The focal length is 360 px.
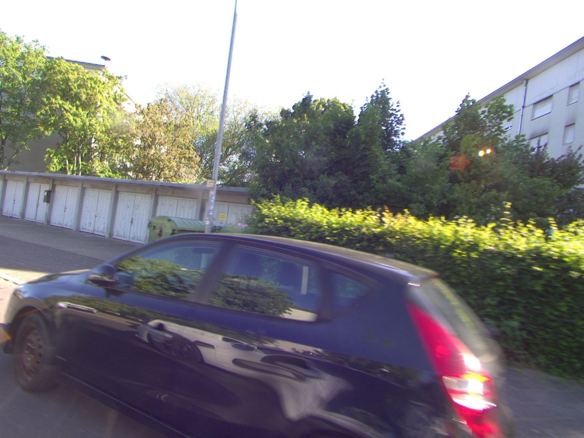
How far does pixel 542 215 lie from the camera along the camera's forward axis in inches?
438

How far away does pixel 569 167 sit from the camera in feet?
36.0

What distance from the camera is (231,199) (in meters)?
14.3

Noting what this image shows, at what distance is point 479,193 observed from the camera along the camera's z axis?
10.9 metres

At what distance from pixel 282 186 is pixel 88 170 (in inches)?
1013

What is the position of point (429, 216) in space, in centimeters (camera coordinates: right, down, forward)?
(419, -6, 1123)

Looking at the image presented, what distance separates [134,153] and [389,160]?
20.2 meters

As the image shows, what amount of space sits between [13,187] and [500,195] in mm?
26629

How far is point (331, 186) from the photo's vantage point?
11.5 meters

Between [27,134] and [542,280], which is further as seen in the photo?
[27,134]

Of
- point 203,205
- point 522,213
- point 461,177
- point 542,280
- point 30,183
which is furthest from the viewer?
point 30,183

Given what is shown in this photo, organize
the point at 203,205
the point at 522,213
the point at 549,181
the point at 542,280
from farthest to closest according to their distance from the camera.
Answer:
the point at 203,205 > the point at 522,213 > the point at 549,181 > the point at 542,280

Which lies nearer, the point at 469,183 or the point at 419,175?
the point at 419,175

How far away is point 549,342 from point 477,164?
309 inches

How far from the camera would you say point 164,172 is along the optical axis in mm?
24006

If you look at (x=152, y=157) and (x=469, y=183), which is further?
(x=152, y=157)

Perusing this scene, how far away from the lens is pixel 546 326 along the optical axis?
5309 mm

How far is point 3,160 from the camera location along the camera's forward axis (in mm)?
31935

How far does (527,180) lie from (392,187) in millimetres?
3475

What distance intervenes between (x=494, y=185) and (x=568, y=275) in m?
6.21

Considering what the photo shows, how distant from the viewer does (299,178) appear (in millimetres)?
14284

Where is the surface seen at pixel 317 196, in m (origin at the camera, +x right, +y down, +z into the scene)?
(0.83, -0.71, 12.10)

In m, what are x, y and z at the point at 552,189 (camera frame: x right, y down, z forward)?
(6.98, -0.76, 10.01)
